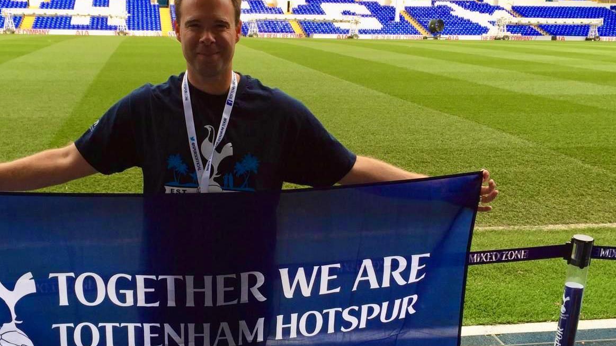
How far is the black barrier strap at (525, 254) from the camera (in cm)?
241.2
